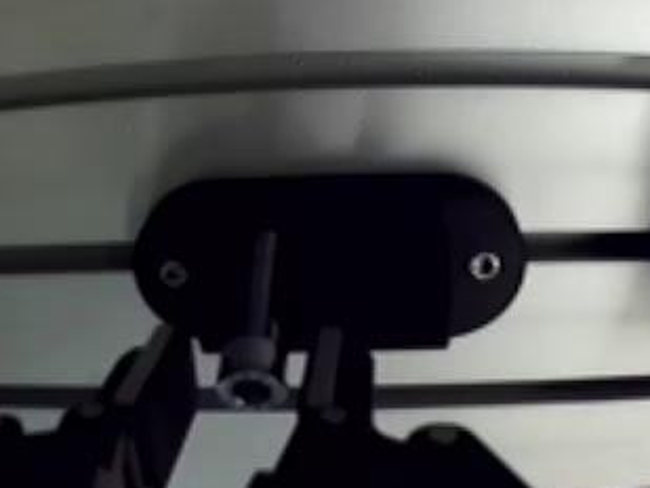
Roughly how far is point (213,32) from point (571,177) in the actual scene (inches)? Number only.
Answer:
3.9
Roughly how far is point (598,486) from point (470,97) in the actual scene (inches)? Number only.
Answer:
5.6
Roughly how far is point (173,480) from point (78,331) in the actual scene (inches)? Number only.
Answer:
2.5
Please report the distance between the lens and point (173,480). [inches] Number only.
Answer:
10.3
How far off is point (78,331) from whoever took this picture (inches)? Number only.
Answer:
9.3
